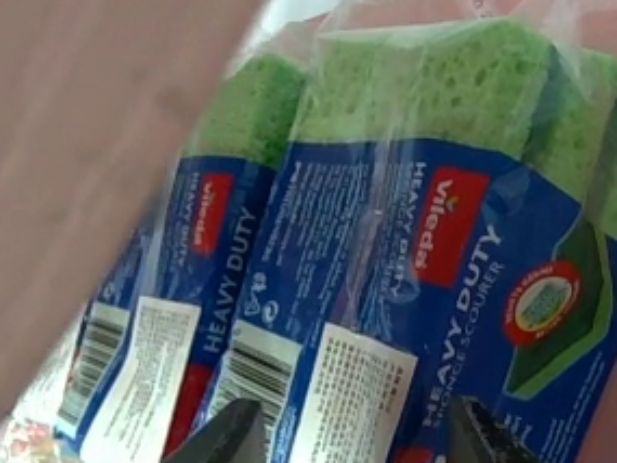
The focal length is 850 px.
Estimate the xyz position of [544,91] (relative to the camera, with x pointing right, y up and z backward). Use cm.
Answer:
(4.7, 2.8, -16.9)

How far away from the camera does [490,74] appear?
0.17 metres

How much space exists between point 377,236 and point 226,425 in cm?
5.9

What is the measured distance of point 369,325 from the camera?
0.16 m

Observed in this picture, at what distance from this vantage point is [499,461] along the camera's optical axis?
0.11 m

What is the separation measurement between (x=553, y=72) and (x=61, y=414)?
0.571 ft

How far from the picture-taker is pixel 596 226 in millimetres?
179

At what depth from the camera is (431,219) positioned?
0.16 metres

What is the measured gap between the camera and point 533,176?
16.7cm

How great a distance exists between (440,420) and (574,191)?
0.06 m

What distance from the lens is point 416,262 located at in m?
0.16

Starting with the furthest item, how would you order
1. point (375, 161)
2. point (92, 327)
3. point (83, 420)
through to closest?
point (92, 327)
point (83, 420)
point (375, 161)

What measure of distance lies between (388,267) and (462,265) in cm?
1.4

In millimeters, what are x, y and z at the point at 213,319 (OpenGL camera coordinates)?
(-24, -23, -218)

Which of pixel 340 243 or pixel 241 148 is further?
pixel 241 148

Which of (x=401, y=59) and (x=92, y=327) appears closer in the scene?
(x=401, y=59)

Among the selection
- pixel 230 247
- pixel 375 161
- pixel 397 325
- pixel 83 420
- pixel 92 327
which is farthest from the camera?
pixel 92 327

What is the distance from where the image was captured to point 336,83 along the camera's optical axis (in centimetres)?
20.6

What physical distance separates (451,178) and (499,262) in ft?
0.06

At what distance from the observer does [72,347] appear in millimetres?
282

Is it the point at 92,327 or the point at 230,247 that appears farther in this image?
the point at 92,327

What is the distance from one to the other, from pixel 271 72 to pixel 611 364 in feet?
0.38

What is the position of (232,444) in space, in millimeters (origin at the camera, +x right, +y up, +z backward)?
(-10, -29, -116)
